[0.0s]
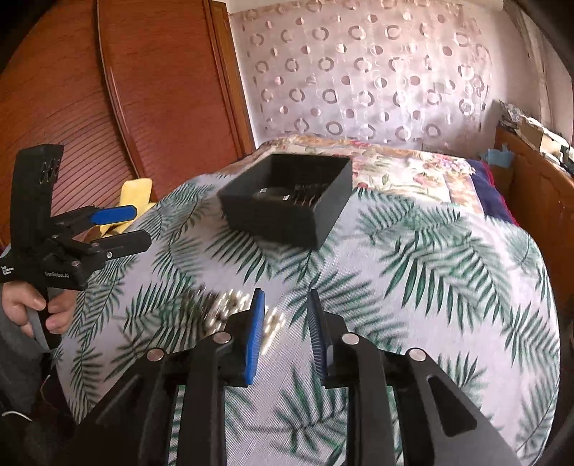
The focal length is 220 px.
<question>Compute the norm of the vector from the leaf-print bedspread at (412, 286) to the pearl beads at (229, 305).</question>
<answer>~16.5 centimeters.</answer>
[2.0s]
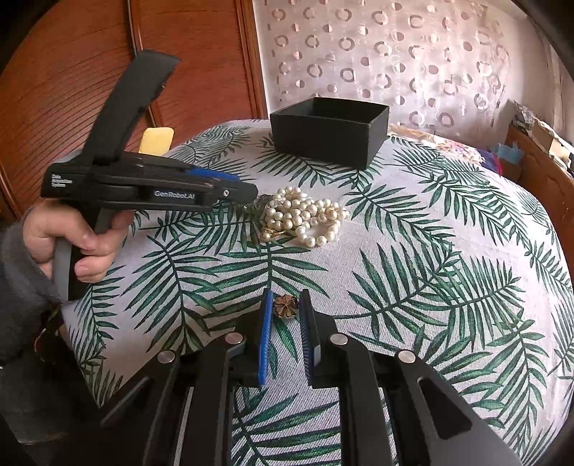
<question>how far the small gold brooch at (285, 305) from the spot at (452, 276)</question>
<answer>~12.4 centimeters.</answer>
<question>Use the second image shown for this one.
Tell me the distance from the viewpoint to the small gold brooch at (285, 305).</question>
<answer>~12.7 centimeters.</answer>
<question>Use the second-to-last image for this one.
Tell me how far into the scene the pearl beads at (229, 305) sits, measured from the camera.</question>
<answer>~18.4 centimeters.</answer>
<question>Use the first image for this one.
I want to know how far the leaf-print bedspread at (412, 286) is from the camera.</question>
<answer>~17.5 centimeters.</answer>
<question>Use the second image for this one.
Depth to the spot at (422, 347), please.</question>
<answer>~10.1 centimeters.</answer>
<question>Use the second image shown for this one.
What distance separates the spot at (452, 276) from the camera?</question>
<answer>~12.7 centimeters.</answer>
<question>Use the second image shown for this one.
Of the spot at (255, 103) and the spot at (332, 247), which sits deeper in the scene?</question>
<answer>The spot at (255, 103).</answer>
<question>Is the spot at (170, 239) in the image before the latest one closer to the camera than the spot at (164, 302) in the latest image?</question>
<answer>No.</answer>
